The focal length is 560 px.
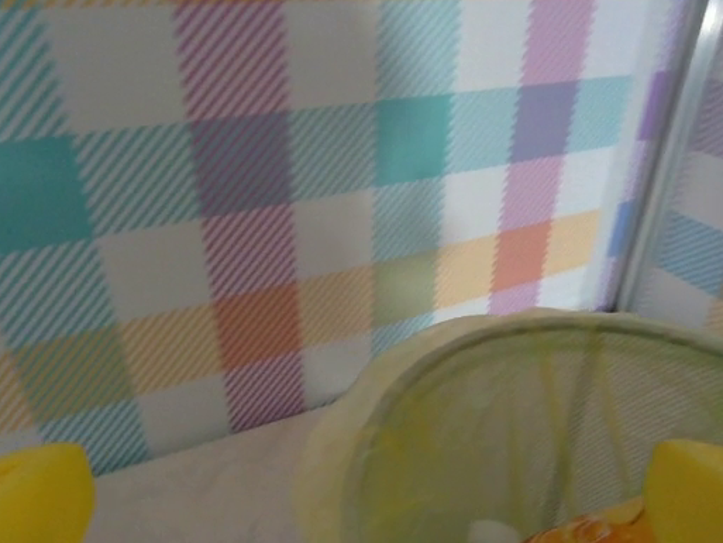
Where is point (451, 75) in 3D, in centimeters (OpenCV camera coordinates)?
(8.9, -19.4, 54.3)

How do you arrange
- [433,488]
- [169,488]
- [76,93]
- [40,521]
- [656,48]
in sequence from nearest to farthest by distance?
[40,521] → [433,488] → [76,93] → [169,488] → [656,48]

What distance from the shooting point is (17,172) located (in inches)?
16.16

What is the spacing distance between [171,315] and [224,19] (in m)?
0.267

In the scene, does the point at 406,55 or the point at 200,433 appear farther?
the point at 200,433

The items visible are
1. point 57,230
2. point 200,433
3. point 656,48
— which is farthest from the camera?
point 656,48

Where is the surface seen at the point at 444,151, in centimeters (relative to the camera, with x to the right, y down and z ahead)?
(8.8, -12.6, 58.2)

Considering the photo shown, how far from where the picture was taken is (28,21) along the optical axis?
37.2cm

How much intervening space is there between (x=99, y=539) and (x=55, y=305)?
216mm

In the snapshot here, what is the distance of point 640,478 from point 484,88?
0.392 meters

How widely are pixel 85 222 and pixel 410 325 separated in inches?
14.99

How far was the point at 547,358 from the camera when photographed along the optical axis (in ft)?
1.081

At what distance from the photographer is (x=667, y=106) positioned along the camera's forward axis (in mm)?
700

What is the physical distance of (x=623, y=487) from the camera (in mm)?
357

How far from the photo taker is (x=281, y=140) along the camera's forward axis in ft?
1.620

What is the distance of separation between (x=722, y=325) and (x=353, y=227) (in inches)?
20.66

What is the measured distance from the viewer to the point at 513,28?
21.71 inches

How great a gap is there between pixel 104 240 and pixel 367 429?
319mm

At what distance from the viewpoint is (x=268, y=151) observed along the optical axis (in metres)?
0.493

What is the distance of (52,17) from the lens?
37.6 centimetres

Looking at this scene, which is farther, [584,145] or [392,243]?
[584,145]

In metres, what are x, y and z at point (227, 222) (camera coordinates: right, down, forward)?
(-0.122, -0.045, 0.507)

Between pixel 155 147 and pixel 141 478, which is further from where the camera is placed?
pixel 141 478
